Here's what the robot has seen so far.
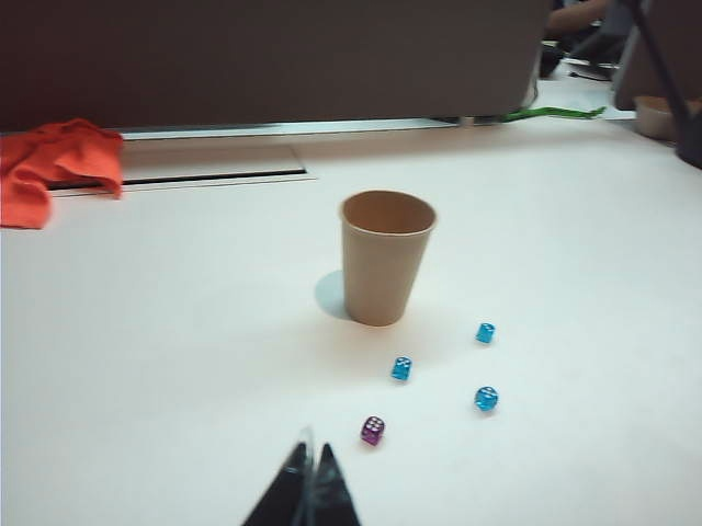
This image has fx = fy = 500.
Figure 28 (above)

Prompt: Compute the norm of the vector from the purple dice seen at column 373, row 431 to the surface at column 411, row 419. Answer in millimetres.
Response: 37 mm.

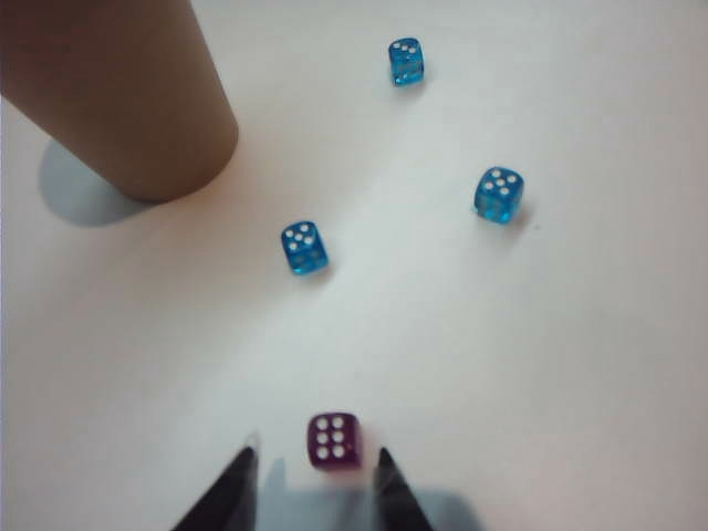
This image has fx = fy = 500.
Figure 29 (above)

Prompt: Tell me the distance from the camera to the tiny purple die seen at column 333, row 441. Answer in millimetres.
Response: 121 mm.

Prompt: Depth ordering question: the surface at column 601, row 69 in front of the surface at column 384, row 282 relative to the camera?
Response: No.

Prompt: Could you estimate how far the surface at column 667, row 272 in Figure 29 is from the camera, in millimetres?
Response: 139 mm.

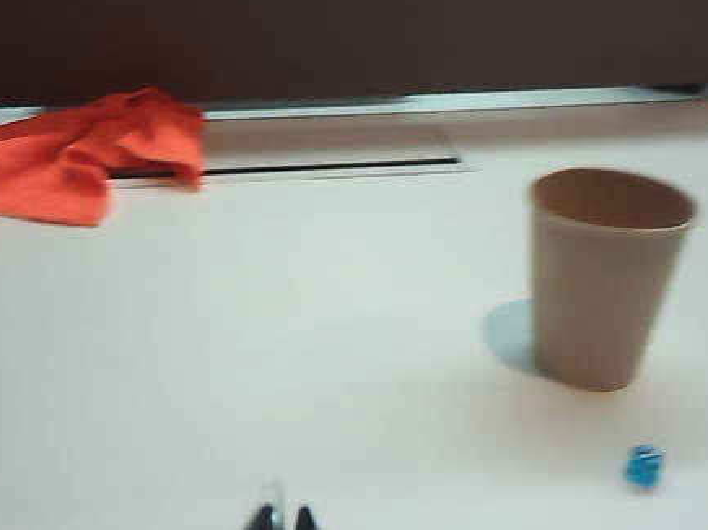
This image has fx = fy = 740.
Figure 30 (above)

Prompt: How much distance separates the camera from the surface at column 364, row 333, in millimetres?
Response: 402 mm.

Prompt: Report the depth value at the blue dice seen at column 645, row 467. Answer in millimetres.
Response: 307 mm.

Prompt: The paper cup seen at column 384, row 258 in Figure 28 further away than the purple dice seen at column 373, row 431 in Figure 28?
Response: Yes.

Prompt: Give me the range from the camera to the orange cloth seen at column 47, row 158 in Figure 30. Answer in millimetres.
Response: 576 mm.

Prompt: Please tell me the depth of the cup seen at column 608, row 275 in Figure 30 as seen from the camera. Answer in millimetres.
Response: 323 mm.

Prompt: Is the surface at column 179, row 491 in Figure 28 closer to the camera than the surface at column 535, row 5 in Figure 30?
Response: Yes.

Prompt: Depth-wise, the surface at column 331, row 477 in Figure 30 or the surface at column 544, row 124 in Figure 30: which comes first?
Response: The surface at column 331, row 477 in Figure 30.

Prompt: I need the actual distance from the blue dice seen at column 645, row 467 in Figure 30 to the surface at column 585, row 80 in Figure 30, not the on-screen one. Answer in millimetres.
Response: 512 mm.

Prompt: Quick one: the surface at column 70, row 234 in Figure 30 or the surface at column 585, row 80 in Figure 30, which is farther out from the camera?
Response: The surface at column 585, row 80 in Figure 30.

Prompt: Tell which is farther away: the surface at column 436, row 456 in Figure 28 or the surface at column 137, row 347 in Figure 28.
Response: The surface at column 137, row 347 in Figure 28.

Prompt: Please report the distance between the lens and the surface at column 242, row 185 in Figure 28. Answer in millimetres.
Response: 593 mm.

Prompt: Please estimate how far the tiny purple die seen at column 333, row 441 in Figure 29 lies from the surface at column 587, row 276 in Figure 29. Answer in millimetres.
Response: 84 mm.

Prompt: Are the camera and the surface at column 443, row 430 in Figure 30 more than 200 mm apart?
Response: Yes.

